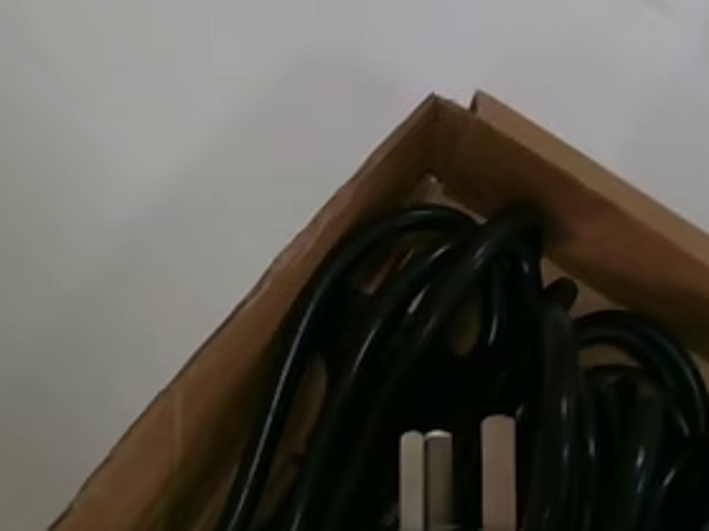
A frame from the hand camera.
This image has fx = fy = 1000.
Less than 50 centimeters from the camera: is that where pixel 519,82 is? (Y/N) Y
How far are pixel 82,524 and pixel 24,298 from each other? 8.1 centimeters
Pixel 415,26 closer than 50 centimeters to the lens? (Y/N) Y
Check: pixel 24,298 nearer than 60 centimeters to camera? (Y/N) Y
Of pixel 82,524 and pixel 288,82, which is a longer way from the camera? Pixel 288,82
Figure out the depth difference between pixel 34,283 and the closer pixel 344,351 3.9 centimeters
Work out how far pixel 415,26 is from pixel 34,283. 12.7 centimeters
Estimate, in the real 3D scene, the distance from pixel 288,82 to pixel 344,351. 9.2 centimeters
